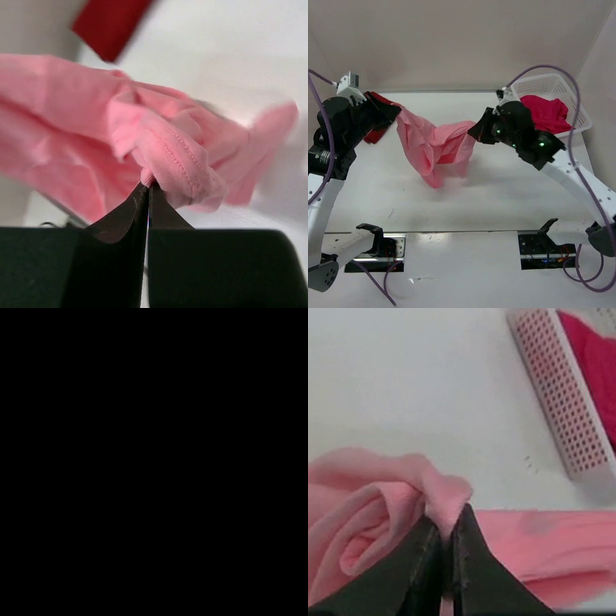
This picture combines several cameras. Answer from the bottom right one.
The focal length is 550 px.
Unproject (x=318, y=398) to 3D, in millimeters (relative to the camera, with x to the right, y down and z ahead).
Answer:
(-151, -67, 580)

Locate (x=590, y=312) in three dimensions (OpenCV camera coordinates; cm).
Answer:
(21.7, -25.3, 92.4)

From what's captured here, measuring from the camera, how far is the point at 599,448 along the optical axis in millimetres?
705

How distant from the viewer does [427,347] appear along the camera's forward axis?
0.698 m

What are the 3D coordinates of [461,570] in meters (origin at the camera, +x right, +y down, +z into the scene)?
(0.000, 0.019, 0.097)

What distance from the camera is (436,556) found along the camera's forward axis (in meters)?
0.105

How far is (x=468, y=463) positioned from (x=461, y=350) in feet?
0.528

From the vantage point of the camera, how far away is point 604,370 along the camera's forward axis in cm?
79.1

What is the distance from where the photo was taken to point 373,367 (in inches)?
25.02

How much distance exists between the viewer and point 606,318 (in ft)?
3.001

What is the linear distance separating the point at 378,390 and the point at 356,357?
44 mm

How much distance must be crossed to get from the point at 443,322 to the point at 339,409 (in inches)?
8.51

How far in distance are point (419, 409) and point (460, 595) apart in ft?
1.902

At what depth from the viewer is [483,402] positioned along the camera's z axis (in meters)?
0.730

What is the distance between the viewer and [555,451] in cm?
79.0

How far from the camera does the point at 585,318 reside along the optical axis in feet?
3.022
